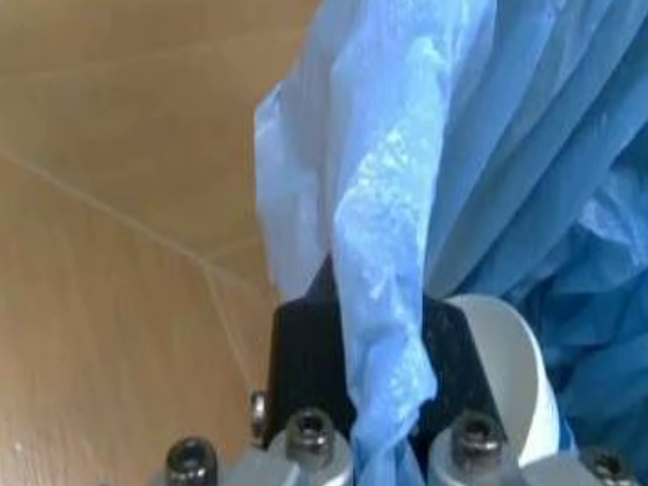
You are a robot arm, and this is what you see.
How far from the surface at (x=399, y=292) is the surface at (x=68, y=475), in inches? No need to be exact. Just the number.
10
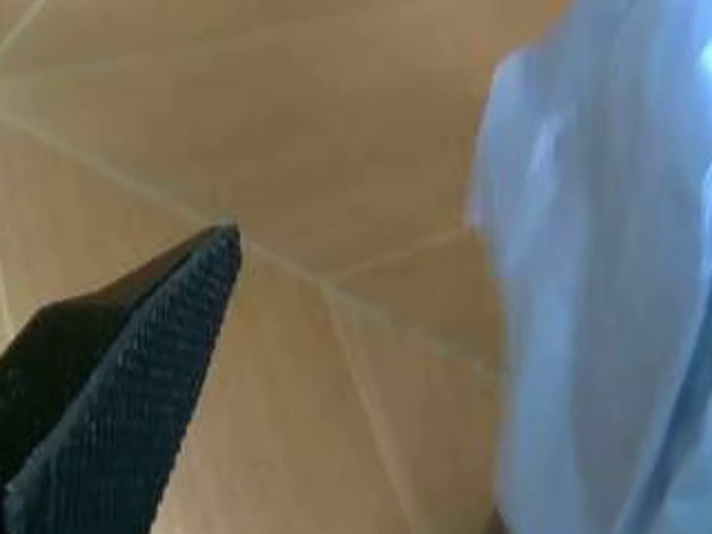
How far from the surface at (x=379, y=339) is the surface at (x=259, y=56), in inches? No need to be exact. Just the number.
6
